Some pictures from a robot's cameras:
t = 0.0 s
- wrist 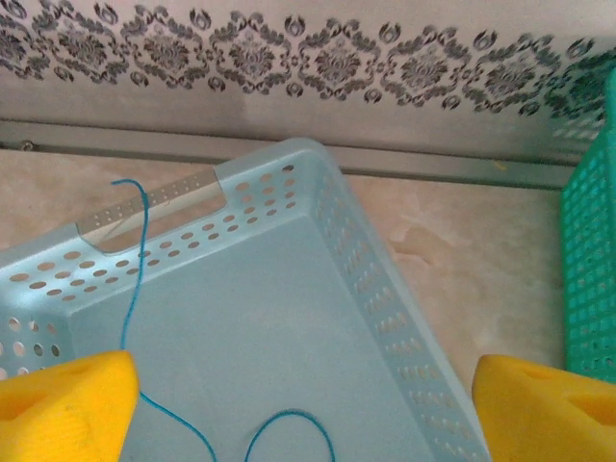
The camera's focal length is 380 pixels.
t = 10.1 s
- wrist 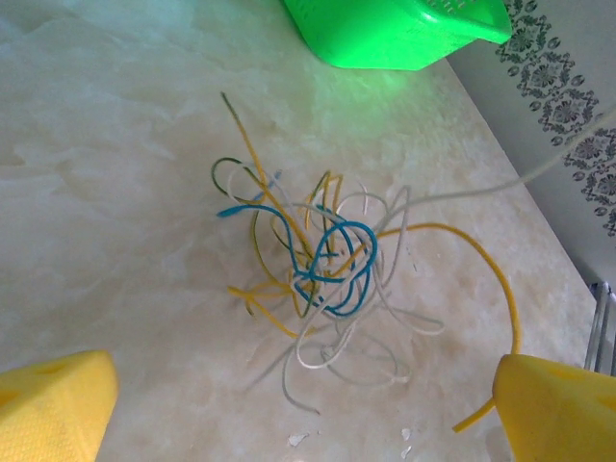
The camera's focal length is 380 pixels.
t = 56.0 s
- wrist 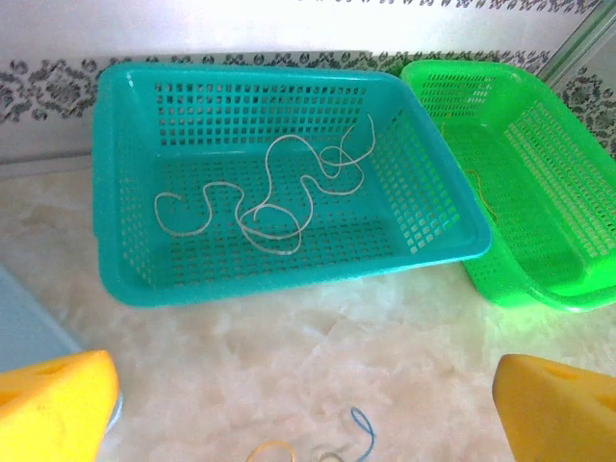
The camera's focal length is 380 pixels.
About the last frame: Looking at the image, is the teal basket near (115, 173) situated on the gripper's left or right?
left
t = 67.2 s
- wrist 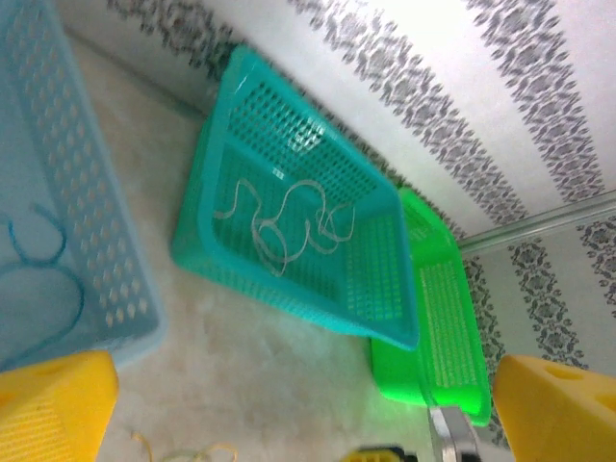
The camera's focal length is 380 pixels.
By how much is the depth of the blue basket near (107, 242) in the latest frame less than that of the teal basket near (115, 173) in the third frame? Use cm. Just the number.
4.3
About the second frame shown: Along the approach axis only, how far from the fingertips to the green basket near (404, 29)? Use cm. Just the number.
24.8
